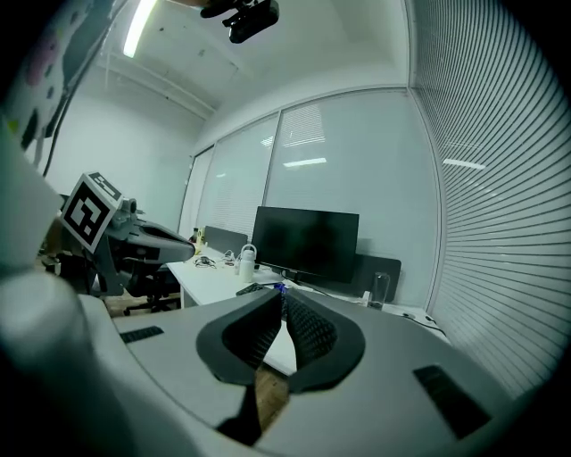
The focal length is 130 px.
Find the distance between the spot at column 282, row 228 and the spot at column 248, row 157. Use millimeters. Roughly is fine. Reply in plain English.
Somewhere around 1064 millimetres.
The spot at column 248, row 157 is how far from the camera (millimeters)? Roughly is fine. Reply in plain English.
1400 millimetres or so.
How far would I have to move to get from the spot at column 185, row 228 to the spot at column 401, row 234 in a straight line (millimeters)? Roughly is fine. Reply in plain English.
Somewhere around 2890 millimetres.
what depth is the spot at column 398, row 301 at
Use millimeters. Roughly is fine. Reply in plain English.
565 millimetres.
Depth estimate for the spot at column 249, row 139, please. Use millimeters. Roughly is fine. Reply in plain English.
Maybe 1466 millimetres.
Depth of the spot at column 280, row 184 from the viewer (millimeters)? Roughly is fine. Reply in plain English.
It's 1108 millimetres away.
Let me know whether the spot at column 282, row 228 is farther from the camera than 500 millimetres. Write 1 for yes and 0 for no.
1
